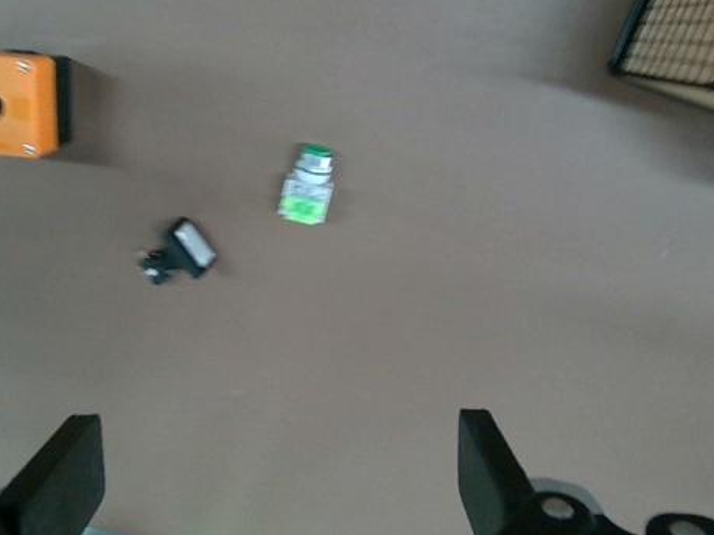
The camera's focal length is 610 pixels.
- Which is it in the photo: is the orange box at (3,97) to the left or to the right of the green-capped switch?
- Left
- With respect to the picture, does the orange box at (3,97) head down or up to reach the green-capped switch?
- Down
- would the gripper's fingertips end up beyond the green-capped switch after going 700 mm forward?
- Yes
